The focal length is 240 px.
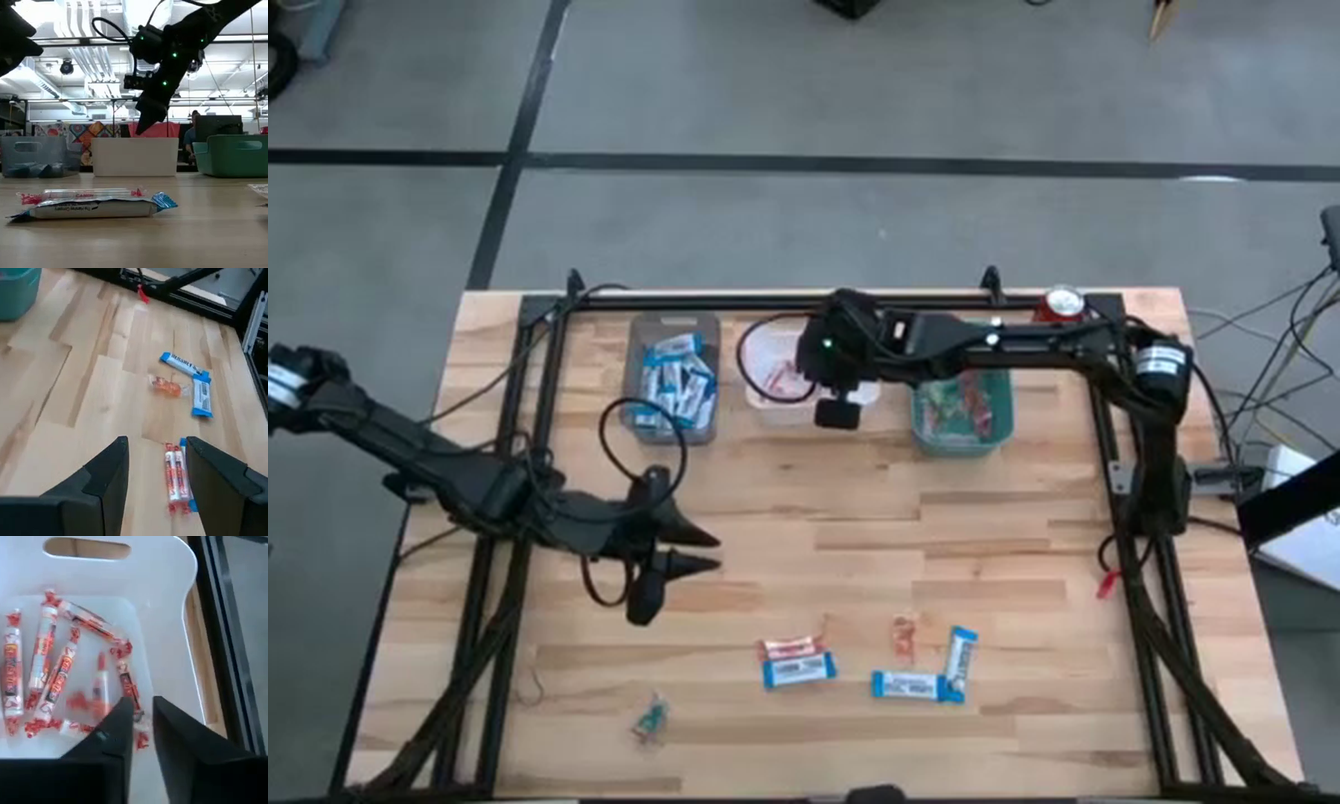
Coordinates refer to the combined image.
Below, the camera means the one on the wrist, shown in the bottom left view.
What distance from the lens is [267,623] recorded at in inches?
69.75

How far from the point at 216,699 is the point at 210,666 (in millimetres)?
35

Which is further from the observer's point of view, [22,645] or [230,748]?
[22,645]

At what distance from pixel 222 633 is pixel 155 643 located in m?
0.091

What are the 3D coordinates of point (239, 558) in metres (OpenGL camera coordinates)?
(0.757, 0.807, -1.760)

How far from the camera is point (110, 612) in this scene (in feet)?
0.692

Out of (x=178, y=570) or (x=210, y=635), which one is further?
(x=210, y=635)

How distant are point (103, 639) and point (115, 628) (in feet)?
0.047

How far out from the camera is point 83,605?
0.661ft

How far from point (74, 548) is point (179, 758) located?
8.13 inches

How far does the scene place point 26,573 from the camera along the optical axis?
0.158 m

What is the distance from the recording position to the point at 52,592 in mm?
177

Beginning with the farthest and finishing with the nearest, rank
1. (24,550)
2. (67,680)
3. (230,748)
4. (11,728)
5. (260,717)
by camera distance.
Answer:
(260,717), (67,680), (11,728), (24,550), (230,748)

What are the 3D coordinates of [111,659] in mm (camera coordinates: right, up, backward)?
(-19, 9, -201)

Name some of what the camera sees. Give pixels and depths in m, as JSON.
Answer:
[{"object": "white plastic bin", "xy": [76, 647], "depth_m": 0.189}]

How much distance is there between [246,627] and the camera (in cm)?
166.3

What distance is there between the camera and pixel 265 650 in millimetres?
1705

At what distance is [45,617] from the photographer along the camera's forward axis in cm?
17.9
